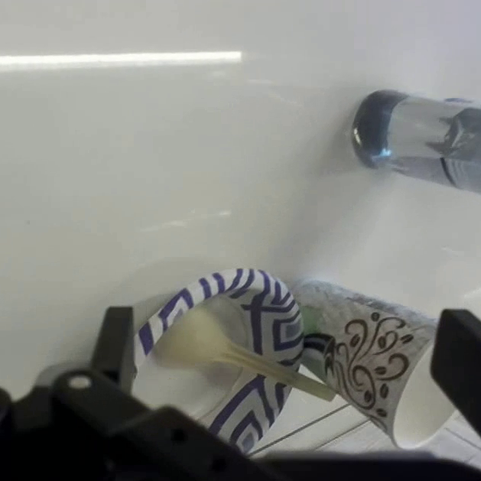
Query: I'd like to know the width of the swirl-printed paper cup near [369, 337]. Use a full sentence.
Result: To fit around the swirl-printed paper cup near [369, 337], the fingers should spread 6.8 cm.
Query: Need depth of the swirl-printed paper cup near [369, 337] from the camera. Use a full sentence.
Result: The range from the camera to the swirl-printed paper cup near [369, 337] is 34.3 cm.
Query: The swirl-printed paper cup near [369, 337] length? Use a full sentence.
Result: The estimate for the length of the swirl-printed paper cup near [369, 337] is 12.5 cm.
